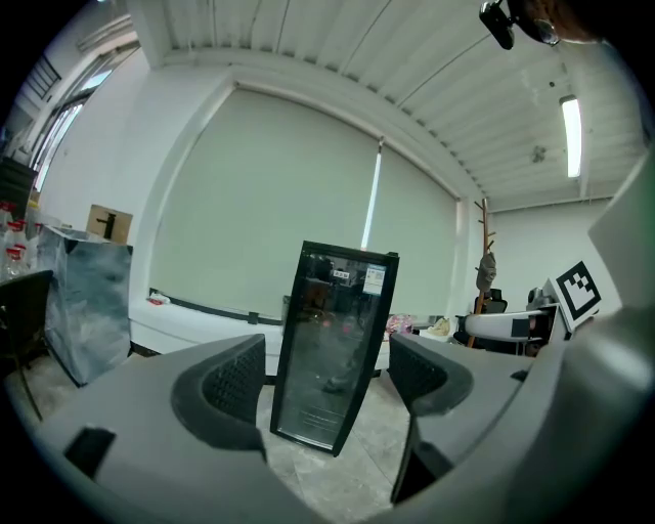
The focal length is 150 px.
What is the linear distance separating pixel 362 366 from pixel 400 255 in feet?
4.514

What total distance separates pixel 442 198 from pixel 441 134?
0.910 meters

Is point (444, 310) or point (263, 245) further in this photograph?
point (444, 310)

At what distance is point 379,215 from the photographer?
4.964ft

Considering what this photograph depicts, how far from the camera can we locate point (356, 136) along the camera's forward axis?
55.42 inches

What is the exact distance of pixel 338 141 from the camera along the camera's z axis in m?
1.335

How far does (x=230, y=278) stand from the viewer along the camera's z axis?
1.067 m

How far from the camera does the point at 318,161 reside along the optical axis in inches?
50.25

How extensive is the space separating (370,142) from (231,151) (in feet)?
4.677

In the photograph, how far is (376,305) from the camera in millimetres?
539

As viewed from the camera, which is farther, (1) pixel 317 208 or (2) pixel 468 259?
(2) pixel 468 259

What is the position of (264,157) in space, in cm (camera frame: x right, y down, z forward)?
(-55.2, -86.8, 111.1)

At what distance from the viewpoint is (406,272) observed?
5.489 feet

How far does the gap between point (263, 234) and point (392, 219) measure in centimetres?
129.2

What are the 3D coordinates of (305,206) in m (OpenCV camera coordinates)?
(-0.205, -0.450, 1.252)

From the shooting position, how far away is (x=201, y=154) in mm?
914

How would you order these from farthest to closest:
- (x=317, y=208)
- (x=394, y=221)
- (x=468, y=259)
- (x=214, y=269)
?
1. (x=468, y=259)
2. (x=394, y=221)
3. (x=317, y=208)
4. (x=214, y=269)

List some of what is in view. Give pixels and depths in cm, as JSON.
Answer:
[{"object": "door", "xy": [330, 353], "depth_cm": 54.7}]
